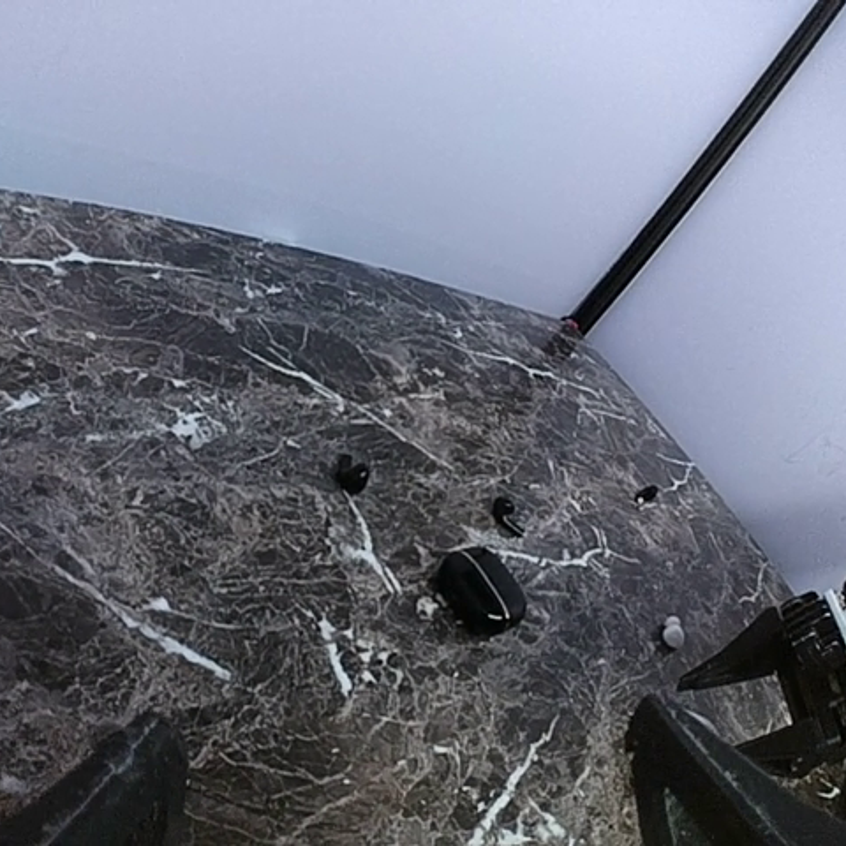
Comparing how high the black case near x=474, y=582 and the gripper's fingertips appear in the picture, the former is higher.
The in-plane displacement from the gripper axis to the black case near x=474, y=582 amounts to 39 millimetres to the right and 118 millimetres down.
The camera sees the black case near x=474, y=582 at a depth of 316 millimetres.
